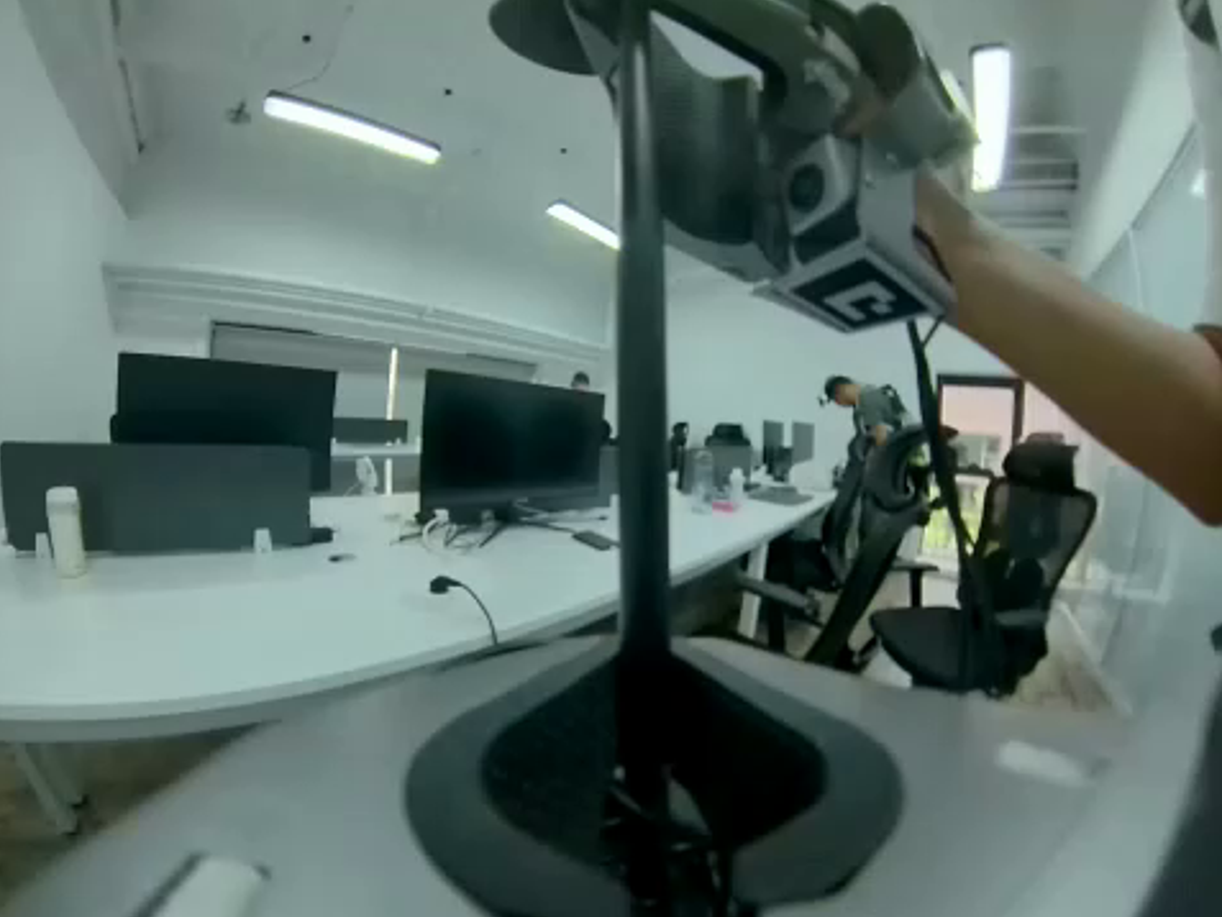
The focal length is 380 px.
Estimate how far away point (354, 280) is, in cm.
324.1
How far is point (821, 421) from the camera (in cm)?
399.0
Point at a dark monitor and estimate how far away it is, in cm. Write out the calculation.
Location: (495, 441)
Endpoints: (507, 506), (515, 383)
Size in the image = sqrt((515 - 507)**2 + (506 - 383)**2) = 123 px
True size ~ 37.7 cm
Depth = focal length * true size / size in the image = 380 * 37.7 / 123 = 116.5 cm
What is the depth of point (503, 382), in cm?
109.3
